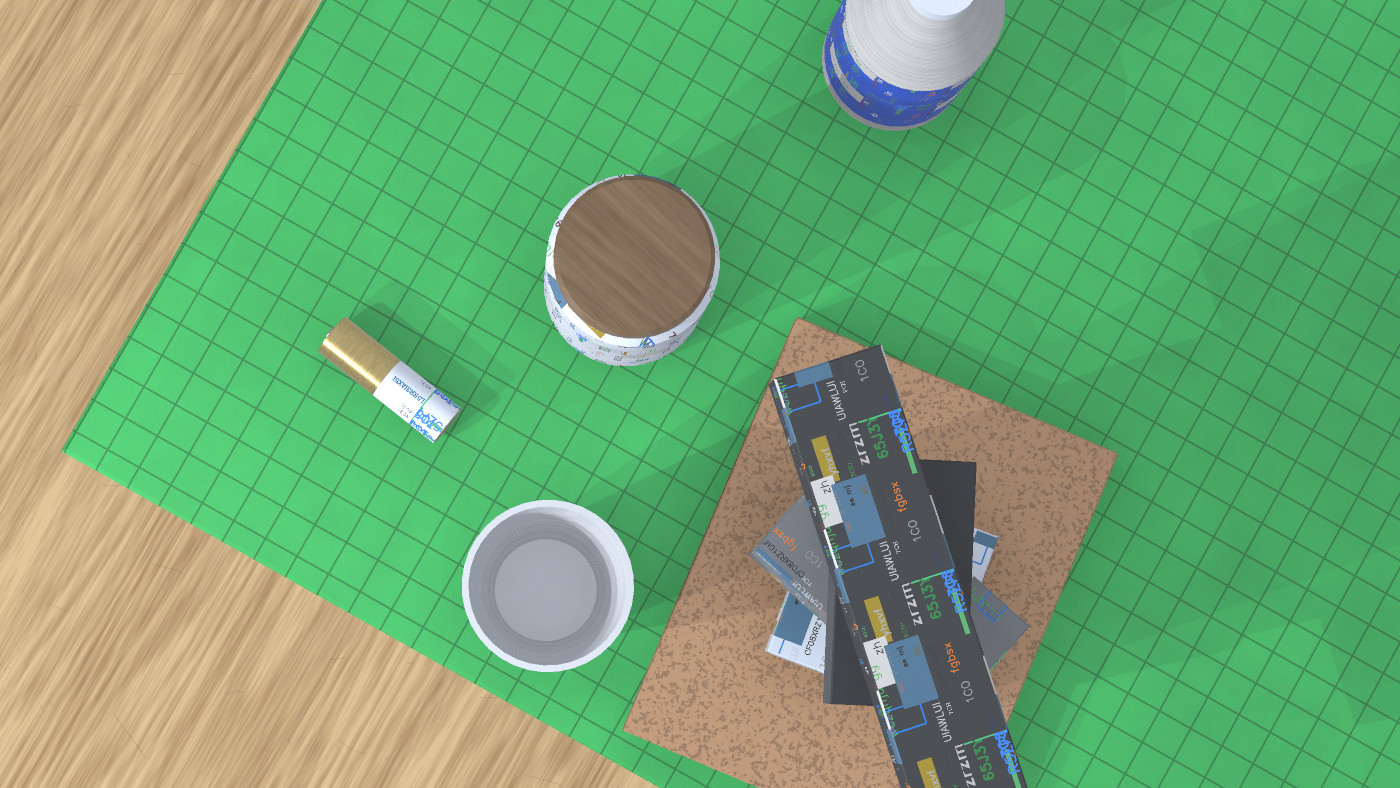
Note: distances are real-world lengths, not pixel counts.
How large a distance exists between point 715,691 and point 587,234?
0.24 metres

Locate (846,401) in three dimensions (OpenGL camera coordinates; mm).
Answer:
(63, -3, -1661)

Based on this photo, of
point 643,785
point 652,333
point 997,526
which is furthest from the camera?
point 643,785

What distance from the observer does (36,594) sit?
243.4cm

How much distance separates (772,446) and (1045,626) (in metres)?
0.15

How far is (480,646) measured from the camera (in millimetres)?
1817

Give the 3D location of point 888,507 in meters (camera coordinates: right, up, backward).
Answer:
(0.081, -0.049, -1.658)

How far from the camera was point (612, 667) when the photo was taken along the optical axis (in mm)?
1819

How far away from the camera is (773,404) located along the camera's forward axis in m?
1.81

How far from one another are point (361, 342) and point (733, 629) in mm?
220

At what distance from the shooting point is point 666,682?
1.80 m

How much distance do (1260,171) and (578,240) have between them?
36.1 centimetres

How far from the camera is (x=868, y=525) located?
165.7 centimetres

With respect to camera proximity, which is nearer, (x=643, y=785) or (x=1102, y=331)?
(x=1102, y=331)

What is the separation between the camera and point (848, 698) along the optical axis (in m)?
1.69

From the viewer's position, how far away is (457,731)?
2.44m

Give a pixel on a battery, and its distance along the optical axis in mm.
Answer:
(389, 379), 1803 mm

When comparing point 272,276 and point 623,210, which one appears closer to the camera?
point 623,210

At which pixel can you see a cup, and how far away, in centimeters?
[547,585], 181.7 centimeters
